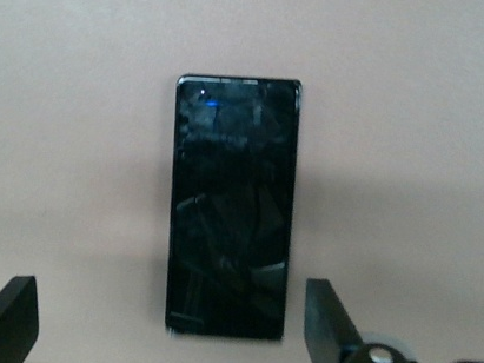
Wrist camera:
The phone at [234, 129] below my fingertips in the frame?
No.
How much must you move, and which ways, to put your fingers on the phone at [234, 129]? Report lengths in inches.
1.1 inches to the right, 1.8 inches up and 3.6 inches forward to reach the phone at [234, 129].
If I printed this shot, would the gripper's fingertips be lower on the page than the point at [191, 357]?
No.
